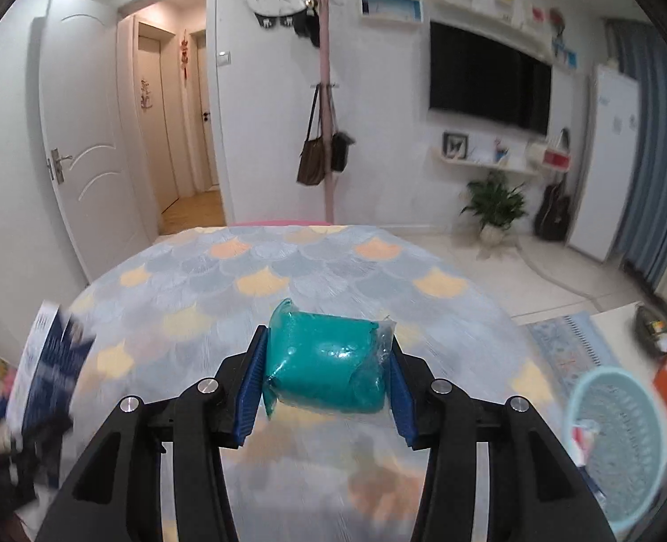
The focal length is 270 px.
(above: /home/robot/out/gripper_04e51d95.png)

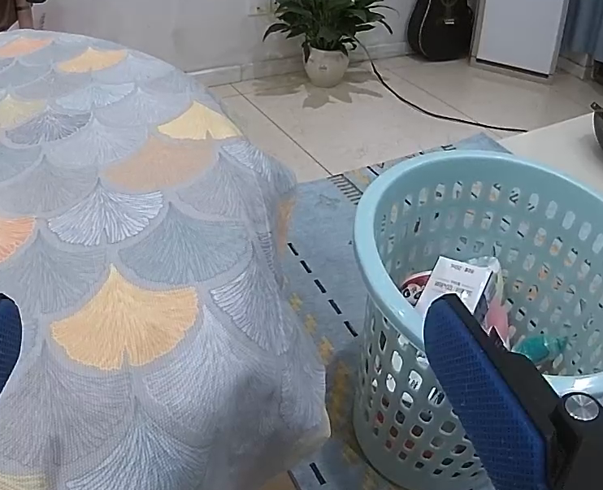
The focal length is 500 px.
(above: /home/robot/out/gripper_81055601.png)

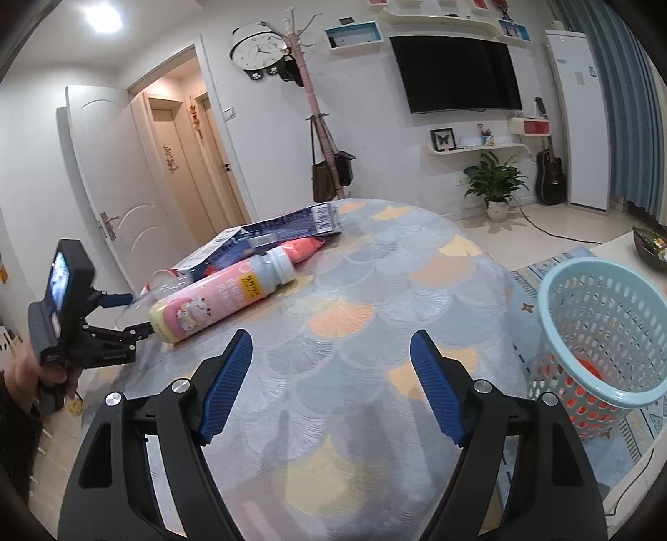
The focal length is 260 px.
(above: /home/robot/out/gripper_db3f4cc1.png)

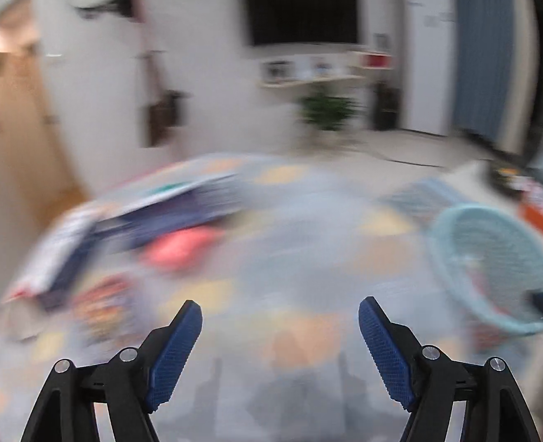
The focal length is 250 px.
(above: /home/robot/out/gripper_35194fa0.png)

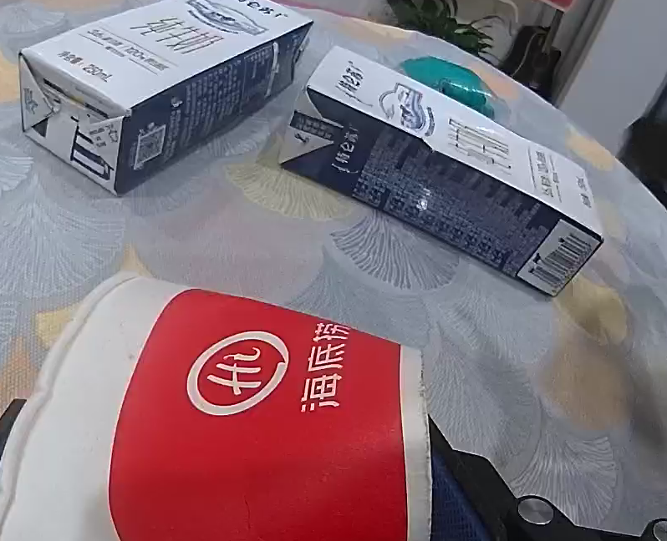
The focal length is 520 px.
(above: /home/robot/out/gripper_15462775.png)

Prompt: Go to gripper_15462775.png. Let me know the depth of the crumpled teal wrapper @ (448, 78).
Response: 0.277 m

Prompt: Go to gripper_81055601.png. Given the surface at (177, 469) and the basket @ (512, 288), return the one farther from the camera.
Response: The basket @ (512, 288)

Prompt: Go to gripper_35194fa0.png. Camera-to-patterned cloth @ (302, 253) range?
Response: 0.217 m

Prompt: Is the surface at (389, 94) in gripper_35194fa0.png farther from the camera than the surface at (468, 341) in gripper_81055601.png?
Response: Yes

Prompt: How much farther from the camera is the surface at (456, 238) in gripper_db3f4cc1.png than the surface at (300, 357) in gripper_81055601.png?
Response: 0.042 m

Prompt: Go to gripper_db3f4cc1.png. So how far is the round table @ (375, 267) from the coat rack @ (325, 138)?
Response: 1.405 m

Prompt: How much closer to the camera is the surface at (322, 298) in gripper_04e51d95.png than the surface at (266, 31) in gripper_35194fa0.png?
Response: 1.127 m

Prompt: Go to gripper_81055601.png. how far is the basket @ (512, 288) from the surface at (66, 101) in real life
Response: 0.455 m

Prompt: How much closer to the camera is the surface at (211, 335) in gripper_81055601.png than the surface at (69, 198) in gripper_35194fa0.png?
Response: 2.083 m

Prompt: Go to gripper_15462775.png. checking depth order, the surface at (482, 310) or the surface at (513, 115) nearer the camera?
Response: The surface at (482, 310)

